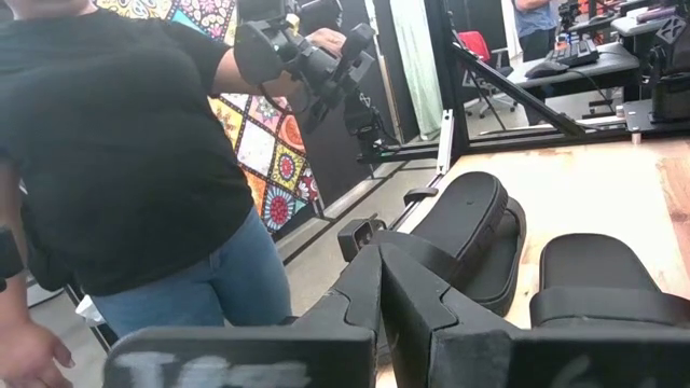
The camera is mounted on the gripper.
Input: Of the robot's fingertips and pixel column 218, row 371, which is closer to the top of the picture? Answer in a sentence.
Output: The robot's fingertips are nearer the top of the picture than pixel column 218, row 371.
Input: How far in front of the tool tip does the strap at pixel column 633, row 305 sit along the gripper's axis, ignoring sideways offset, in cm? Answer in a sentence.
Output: The gripper's remaining advance to be level with the strap at pixel column 633, row 305 is 8.4 cm.
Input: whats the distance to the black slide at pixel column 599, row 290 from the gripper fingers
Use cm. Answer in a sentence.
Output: From the fingertips, the distance to the black slide at pixel column 599, row 290 comes to 20.5 cm.
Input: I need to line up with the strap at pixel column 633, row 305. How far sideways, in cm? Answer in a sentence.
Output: The side offset from the fingertips to the strap at pixel column 633, row 305 works out to 17.0 cm right.
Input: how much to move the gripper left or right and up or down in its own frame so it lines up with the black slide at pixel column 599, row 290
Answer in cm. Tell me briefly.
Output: You'd move 15.9 cm right and 8.4 cm down.
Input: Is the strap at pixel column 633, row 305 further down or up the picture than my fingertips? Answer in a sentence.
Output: The strap at pixel column 633, row 305 is further down in the picture.
